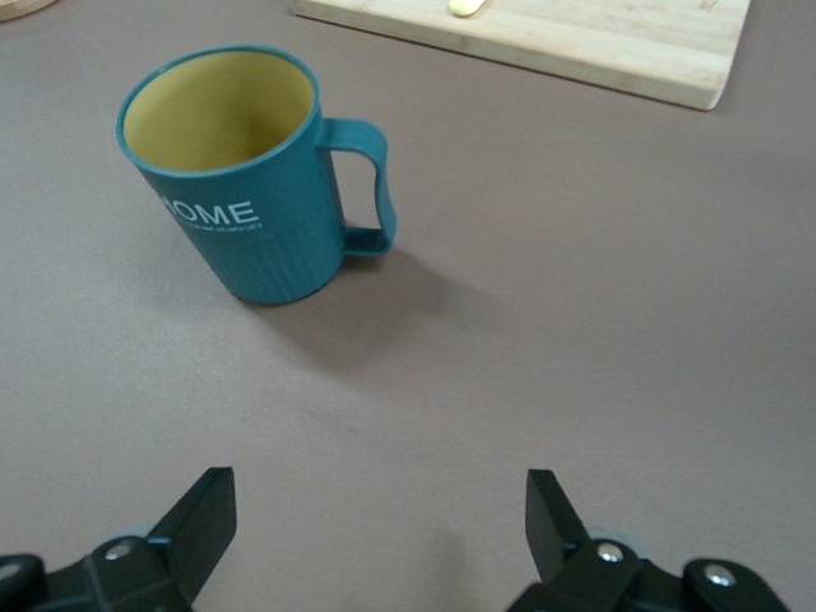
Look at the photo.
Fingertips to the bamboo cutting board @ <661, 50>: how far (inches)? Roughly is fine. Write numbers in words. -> thirteen inches
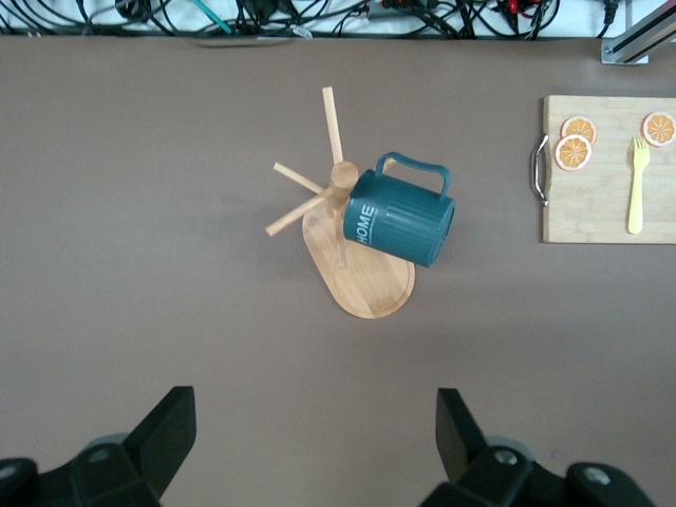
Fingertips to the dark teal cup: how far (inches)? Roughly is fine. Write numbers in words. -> eleven inches
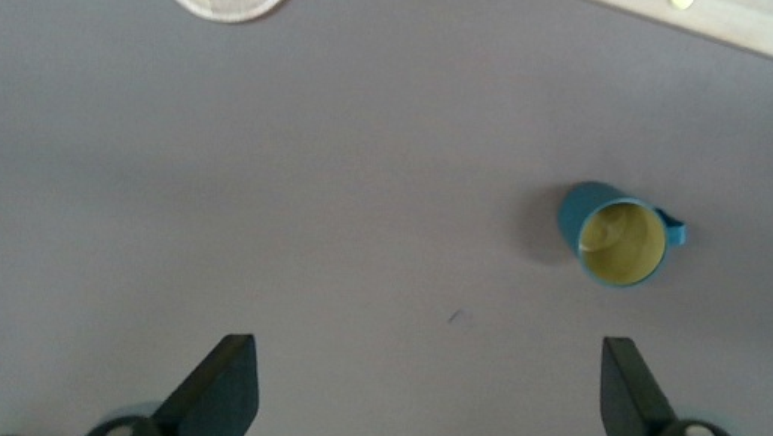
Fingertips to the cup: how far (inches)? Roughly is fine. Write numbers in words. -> eighteen inches
